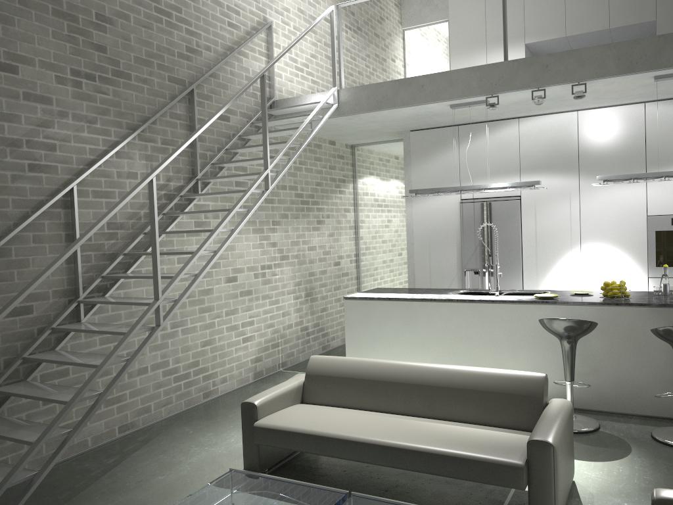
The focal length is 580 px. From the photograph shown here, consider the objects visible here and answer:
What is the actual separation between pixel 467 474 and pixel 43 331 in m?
3.19

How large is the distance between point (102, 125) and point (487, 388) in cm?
371

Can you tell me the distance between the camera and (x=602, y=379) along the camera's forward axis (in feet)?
16.8

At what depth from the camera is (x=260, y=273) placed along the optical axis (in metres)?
6.84

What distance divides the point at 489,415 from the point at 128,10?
4497 mm

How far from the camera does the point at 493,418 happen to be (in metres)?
3.83

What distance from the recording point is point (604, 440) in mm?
4500

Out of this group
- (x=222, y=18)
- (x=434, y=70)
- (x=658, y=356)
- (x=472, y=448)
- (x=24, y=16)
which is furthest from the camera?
(x=434, y=70)

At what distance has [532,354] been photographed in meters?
5.40

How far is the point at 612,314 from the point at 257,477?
3377mm

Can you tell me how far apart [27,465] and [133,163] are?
8.41ft

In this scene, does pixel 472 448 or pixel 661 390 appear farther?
pixel 661 390

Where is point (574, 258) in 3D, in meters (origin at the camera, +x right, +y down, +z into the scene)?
(2.83, 0.07, 6.95)

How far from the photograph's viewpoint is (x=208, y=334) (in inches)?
237

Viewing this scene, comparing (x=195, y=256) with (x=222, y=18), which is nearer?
(x=195, y=256)

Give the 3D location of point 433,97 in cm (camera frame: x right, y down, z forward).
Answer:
(102, -163, 612)

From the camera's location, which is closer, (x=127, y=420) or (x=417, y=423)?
(x=417, y=423)

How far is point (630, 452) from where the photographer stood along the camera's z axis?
14.0 ft

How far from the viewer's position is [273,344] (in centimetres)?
704

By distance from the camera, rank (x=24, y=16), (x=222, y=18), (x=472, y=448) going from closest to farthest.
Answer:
1. (x=472, y=448)
2. (x=24, y=16)
3. (x=222, y=18)

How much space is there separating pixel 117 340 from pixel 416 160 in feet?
14.9

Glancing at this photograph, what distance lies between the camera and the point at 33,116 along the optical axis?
435 cm

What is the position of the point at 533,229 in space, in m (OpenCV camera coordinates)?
(2.42, -0.28, 7.16)
